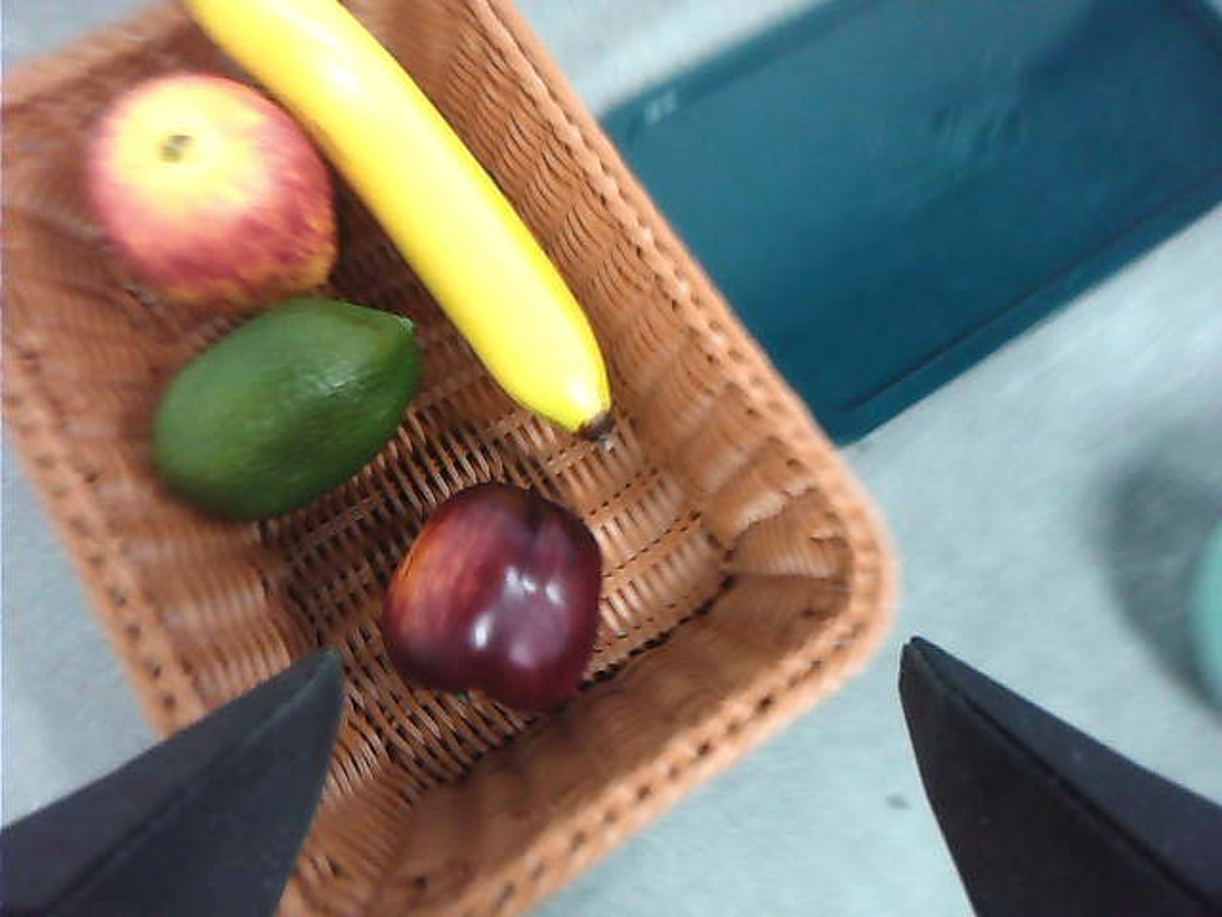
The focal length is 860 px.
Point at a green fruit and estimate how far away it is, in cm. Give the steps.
Location: (277, 411)
Edge pixels: (171, 486), (410, 322)
Apparent span = √((410 - 171)² + (486 - 322)²) = 290 px
Physical span ≈ 8.6 cm
Depth = focal length · physical span / apparent span = 860 · 8.6 / 290 = 25.5 cm
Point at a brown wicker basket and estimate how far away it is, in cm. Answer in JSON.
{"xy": [745, 549], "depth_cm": 28.8}
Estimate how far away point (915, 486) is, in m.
0.317
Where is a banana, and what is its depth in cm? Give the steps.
Location: (308, 48)
Edge pixels: (383, 226), (469, 154)
Apparent span = √((469 - 383)² + (226 - 154)²) = 112 px
Physical span ≈ 3.7 cm
Depth = focal length · physical span / apparent span = 860 · 3.7 / 112 = 28.4 cm
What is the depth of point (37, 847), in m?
0.075
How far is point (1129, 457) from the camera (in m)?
0.323
